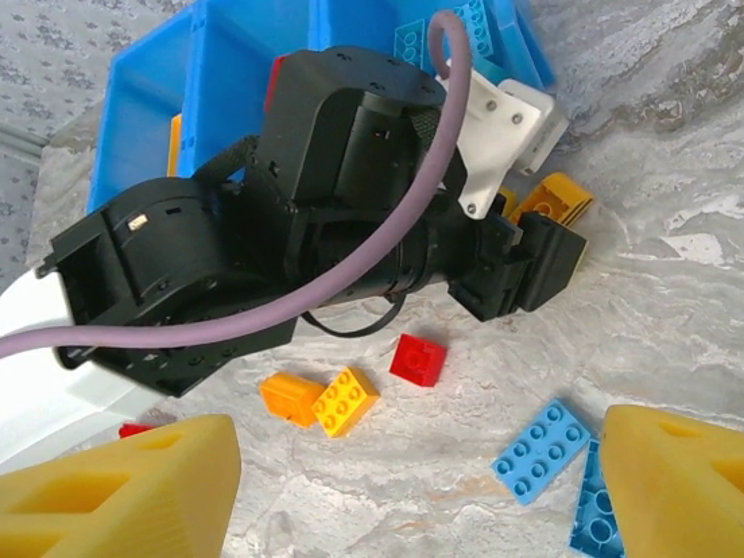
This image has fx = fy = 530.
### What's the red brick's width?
~4 centimetres.

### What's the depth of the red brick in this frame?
~39 centimetres.

